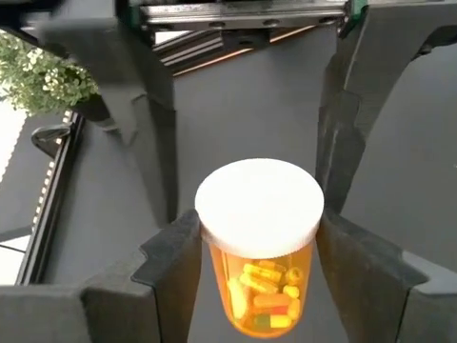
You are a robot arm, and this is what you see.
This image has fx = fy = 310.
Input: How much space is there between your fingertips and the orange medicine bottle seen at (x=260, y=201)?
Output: Approx. 1.2 cm.
